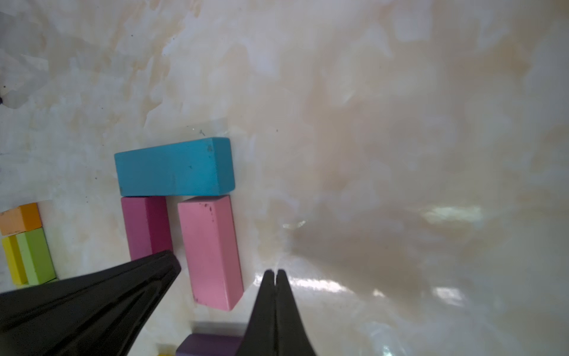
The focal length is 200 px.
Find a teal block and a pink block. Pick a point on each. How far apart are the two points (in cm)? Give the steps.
Teal block: at (184, 168), depth ≈ 11.3 cm
Pink block: at (206, 215), depth ≈ 10.9 cm
Gap across the image ≈ 2.8 cm
Depth gap = 11.3 - 10.9 = 0.4 cm
Total distance = sqrt(gap across the image^2 + depth gap^2) = sqrt(2.8^2 + 0.4^2) = 2.8 cm
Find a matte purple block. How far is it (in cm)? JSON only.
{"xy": [200, 344], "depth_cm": 13.6}
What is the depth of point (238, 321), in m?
0.13
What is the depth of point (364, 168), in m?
0.09
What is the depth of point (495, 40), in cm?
6.9
